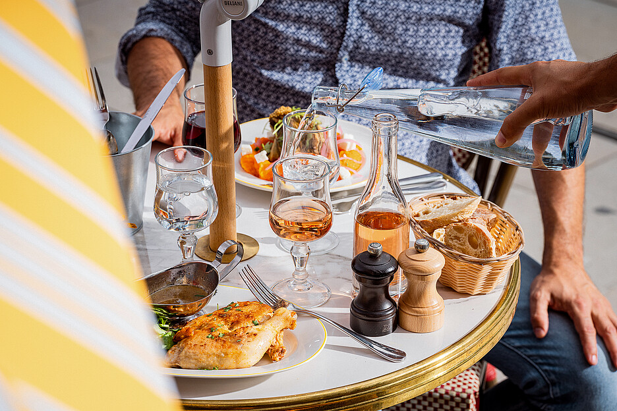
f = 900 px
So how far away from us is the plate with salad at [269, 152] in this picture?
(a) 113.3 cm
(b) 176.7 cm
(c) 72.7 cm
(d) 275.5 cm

a

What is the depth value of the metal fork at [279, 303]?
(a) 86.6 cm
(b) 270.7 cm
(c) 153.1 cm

a

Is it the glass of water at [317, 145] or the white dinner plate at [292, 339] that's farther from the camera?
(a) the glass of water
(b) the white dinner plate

a

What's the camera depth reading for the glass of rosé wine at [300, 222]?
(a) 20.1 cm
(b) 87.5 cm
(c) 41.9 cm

b

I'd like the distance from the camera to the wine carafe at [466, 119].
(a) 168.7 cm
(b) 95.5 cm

b

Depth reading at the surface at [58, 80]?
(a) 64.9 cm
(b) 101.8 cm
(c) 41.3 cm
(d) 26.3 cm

c

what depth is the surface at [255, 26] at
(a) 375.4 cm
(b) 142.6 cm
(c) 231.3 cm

b

